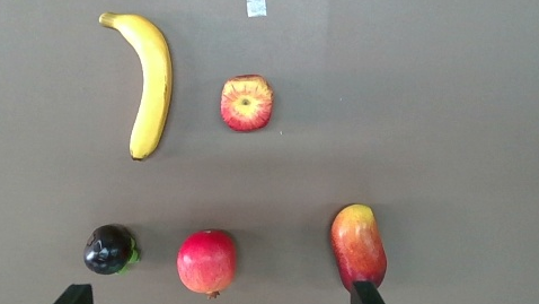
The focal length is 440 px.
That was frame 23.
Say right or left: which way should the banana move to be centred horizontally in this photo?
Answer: right
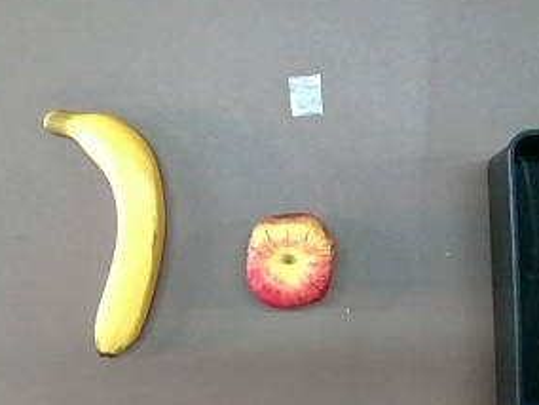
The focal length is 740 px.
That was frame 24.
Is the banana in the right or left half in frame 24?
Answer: left
